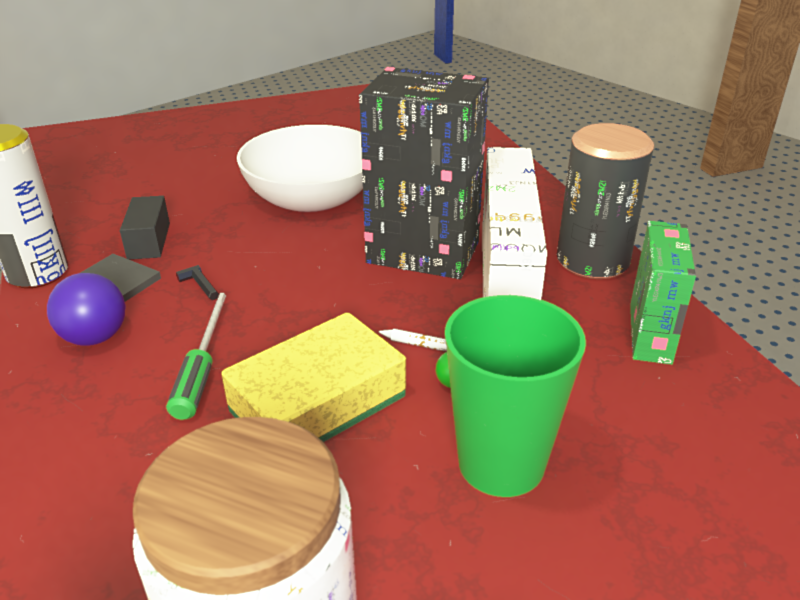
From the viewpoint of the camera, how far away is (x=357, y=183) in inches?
29.22

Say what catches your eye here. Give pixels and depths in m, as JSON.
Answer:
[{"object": "box", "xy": [145, 227], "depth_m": 0.688}, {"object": "jar", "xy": [244, 517], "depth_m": 0.282}]

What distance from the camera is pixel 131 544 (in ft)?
1.47

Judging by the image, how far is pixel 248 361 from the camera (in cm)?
52.6

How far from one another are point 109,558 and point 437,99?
39.5 centimetres

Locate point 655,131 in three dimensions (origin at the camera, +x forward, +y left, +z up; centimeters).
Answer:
(274.4, -92.5, 61.0)

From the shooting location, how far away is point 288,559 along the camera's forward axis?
0.887ft

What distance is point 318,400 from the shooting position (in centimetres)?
49.3

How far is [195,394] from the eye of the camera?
1.741ft

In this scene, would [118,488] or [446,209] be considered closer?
[118,488]

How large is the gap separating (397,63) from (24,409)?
306.3 cm

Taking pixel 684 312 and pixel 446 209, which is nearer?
pixel 684 312

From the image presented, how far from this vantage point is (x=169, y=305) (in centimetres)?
64.5

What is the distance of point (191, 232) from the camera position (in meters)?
0.74

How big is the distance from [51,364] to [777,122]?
275.9cm

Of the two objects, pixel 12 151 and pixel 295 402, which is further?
pixel 12 151

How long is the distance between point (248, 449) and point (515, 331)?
218 mm

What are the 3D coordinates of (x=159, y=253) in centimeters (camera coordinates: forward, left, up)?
(70.3, 22.3, 4.3)
